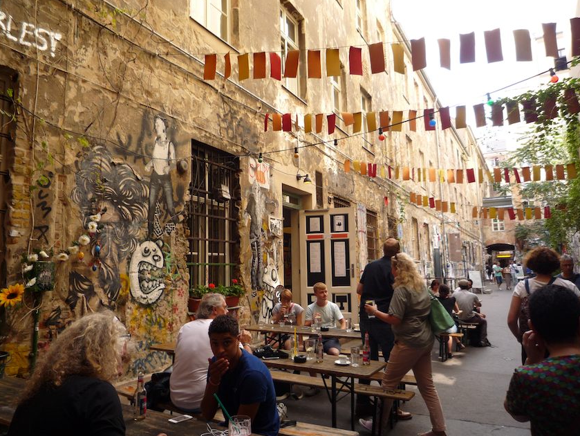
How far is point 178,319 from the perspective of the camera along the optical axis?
5.93 meters

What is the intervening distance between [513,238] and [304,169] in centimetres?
4180

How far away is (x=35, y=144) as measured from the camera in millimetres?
4361

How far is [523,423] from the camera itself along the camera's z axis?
186 inches

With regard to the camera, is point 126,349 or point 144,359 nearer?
point 126,349

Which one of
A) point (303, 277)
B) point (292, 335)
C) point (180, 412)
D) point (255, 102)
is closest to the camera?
point (180, 412)

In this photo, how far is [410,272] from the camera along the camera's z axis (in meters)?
4.25

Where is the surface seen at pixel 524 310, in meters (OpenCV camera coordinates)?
(2.30, 0.91, 4.14)

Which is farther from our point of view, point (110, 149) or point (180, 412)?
point (110, 149)

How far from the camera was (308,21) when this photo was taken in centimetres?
1070

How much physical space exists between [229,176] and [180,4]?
282 centimetres

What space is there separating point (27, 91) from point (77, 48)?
0.88 meters

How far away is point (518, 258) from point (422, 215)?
2681 centimetres

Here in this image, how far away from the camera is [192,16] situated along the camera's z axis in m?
6.69

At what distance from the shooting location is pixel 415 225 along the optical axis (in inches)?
774

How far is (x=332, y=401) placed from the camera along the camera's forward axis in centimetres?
436

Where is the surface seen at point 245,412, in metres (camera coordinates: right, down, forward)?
(-0.27, 1.18, 2.55)

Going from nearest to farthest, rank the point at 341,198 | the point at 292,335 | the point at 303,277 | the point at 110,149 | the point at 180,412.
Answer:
the point at 180,412
the point at 110,149
the point at 292,335
the point at 303,277
the point at 341,198

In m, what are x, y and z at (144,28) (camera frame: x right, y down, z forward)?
(-2.00, -2.61, 5.81)

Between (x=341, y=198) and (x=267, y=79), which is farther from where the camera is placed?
(x=341, y=198)

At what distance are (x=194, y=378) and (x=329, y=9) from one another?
11339mm

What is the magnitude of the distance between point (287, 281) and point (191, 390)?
24.4ft

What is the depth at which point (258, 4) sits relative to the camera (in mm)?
8445
